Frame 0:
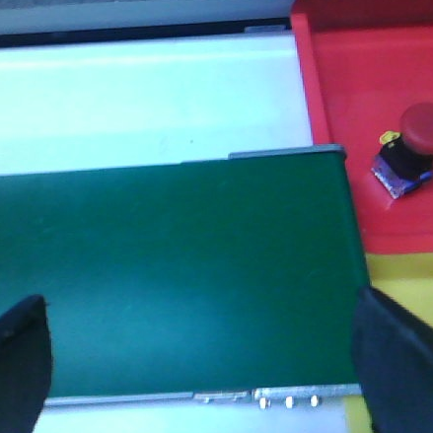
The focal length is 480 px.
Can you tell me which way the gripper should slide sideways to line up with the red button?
right

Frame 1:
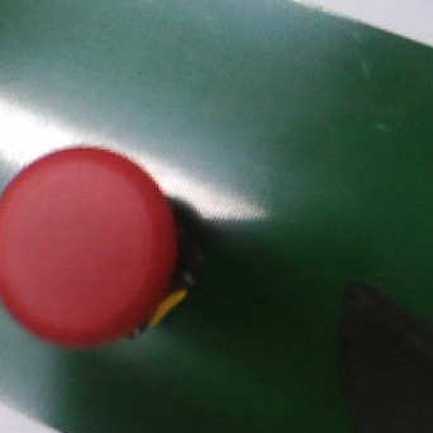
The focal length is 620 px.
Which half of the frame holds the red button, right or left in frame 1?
left

